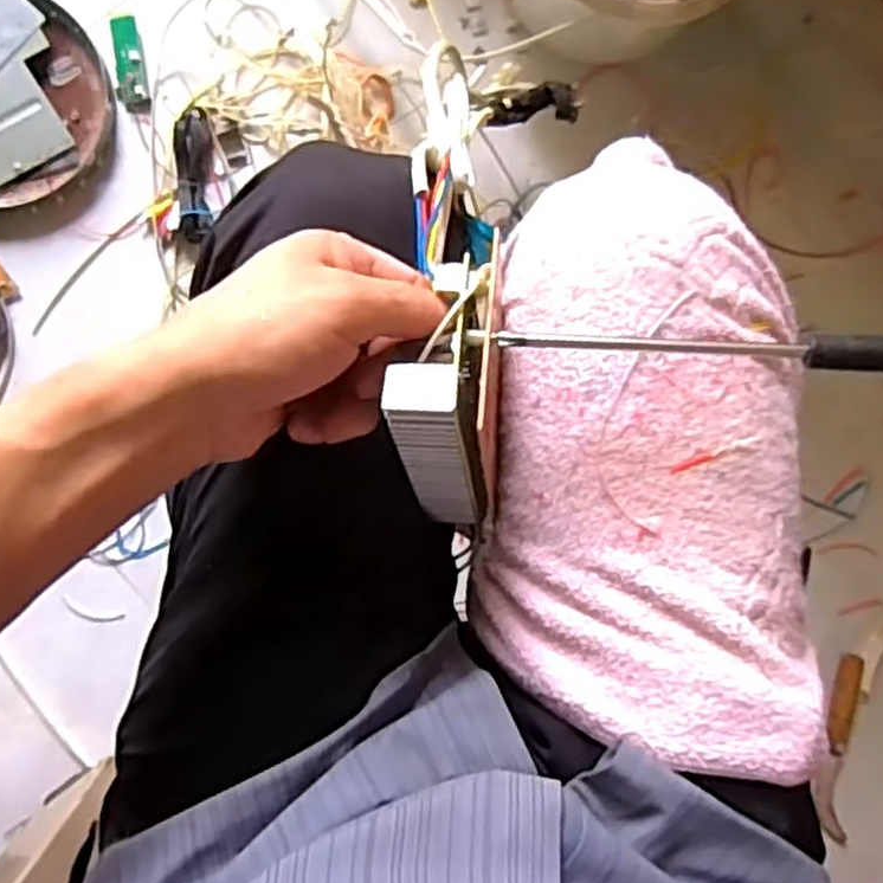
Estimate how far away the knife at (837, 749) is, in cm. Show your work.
Opposite edges: (851, 653), (830, 840)
True span across the view ≈ 18.5 cm
Apparent span = √((851 − 830)² + (840 − 653)²) = 188 px
Focal length ≈ 850 px
Distance = focal length × true span / apparent span = 850 × 18.5 / 188 = 83.6 cm
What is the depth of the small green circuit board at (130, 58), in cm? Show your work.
Opposite edges: (122, 15), (137, 114)
True span across the view ≈ 9.2 cm
Apparent span = √((137 − 122)² + (114 − 15)²) = 100 px
Distance = focal length × true span / apparent span = 850 × 9.2 / 100 = 78.2 cm
